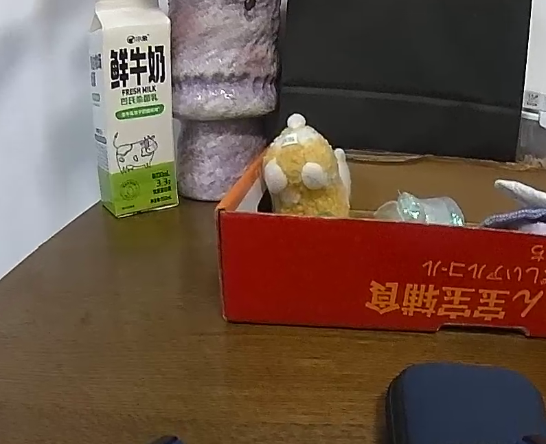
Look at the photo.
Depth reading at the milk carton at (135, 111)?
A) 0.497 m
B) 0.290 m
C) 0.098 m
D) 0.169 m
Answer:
A
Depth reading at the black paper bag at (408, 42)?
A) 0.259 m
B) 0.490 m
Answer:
B
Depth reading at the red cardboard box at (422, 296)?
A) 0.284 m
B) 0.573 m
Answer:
A
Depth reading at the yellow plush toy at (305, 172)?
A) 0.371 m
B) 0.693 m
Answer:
A
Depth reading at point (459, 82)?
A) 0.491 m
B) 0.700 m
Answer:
A
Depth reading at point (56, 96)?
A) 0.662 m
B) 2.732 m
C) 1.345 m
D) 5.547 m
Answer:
A
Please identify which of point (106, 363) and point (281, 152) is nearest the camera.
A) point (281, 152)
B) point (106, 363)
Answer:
B
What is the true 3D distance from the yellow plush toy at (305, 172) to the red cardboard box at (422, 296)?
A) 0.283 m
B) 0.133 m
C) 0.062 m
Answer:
B
